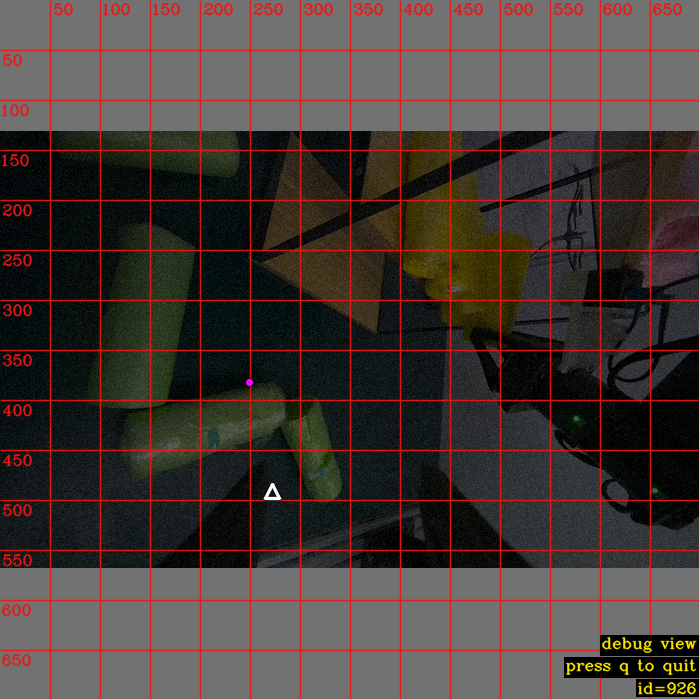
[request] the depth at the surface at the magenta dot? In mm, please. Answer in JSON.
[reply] {"result_mm": 301}
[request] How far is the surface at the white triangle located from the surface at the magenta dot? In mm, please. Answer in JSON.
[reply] {"result_mm": 139}
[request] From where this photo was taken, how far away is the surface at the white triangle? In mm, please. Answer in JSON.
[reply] {"result_mm": 319}
